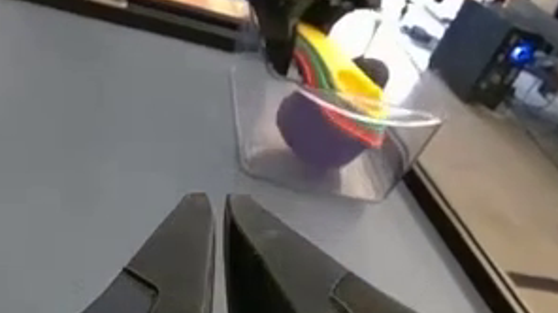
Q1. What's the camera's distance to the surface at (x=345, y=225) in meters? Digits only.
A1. 0.526

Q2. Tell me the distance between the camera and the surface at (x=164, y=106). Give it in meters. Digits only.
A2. 0.574

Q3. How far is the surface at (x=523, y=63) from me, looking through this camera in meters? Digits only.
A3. 3.456

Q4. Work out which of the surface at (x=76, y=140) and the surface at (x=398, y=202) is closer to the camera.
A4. surface at (x=76, y=140)

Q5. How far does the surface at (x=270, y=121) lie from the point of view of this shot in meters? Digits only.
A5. 0.531

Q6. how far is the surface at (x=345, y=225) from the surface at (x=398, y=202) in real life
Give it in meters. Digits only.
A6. 0.082

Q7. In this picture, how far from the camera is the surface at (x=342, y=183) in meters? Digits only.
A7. 0.548

